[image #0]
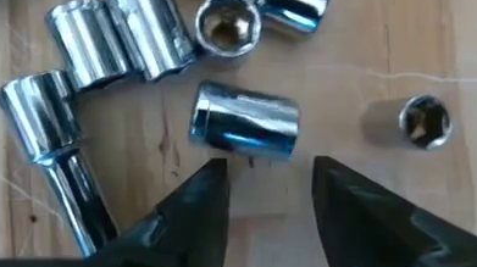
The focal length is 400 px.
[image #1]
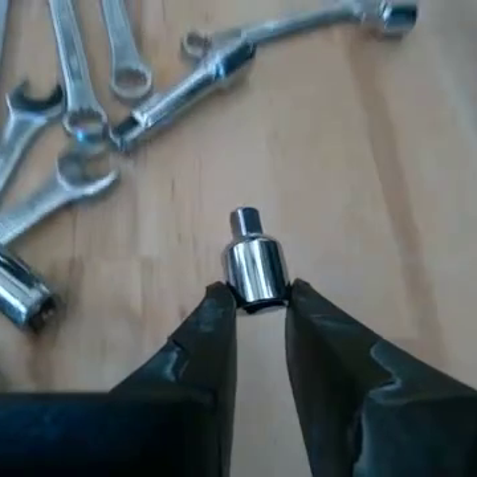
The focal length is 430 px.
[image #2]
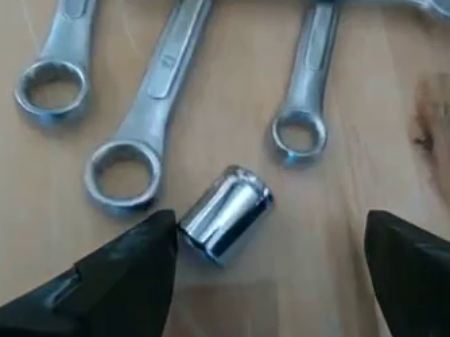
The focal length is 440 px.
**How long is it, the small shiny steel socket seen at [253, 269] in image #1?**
0.026 m.

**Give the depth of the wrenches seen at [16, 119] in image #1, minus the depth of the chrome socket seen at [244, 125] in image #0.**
0.069 m.

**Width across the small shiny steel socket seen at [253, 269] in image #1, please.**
0.014 m.

